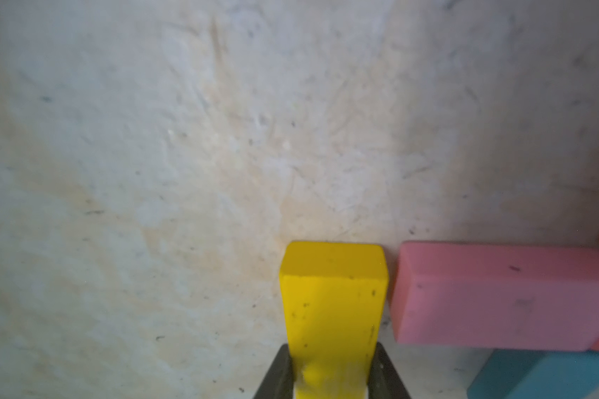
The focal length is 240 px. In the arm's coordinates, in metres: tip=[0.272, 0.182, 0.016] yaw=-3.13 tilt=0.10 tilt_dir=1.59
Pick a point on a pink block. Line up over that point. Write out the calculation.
Pink block: pixel (504, 295)
Spot straight below the gripper: (335, 344)
Offset right in the image ≈ 0.044 m
Offset up in the image ≈ 0.042 m
Image right, in the arm's axes = (cos(yaw), sin(yaw)) = (cos(-3.13), sin(-3.13)) = (-1.000, -0.012)
Image up, in the arm's axes = (-sin(yaw), cos(yaw)) = (0.012, -1.000)
Move = offset right × image right + offset up × image up = 0.044 × (-1.000, -0.012) + 0.042 × (0.012, -1.000) = (-0.043, -0.043) m
New position = tip + move = (0.272, 0.182) + (-0.043, -0.043) = (0.229, 0.139) m
Distance to move = √((-0.043)² + (-0.043)²) = 0.061 m
Lined up already (within 0.02 m)? 0.061 ≥ 0.02, so no
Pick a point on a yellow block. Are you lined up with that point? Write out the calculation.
Yellow block: pixel (334, 299)
Spot straight below the gripper: (335, 344)
Offset right in the image ≈ -0.001 m
Offset up in the image ≈ 0.040 m
Image right, in the arm's axes = (cos(yaw), sin(yaw)) = (cos(-3.13), sin(-3.13)) = (-1.000, -0.012)
Image up, in the arm's axes = (-sin(yaw), cos(yaw)) = (0.012, -1.000)
Move = offset right × image right + offset up × image up = -0.001 × (-1.000, -0.012) + 0.040 × (0.012, -1.000) = (0.001, -0.040) m
New position = tip + move = (0.272, 0.182) + (0.001, -0.040) = (0.273, 0.142) m
Distance to move = √(0.001² + (-0.040)²) = 0.040 m
Lined up (within 0.02 m)? 0.040 ≥ 0.02, so no
